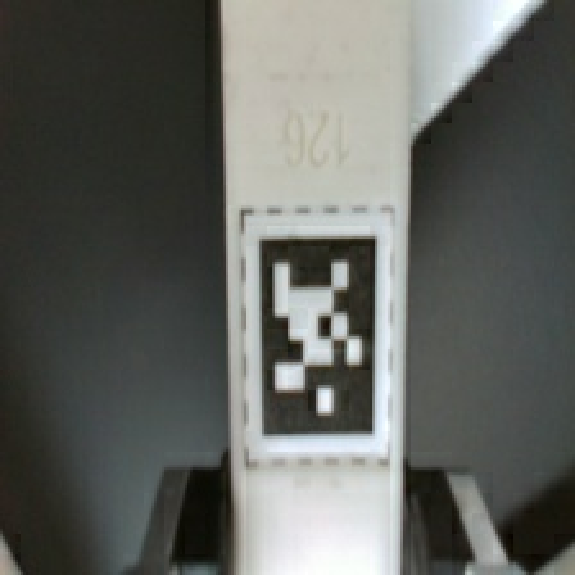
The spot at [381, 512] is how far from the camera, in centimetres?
10.7 cm or so.
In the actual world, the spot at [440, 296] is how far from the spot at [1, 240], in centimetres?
Looks like 12.8 cm.
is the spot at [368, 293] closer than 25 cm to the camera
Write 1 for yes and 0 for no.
1
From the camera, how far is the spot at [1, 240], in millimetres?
Estimated at 113 mm.
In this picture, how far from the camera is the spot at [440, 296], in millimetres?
Maybe 125 mm.
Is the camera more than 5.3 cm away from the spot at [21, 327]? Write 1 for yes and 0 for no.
1
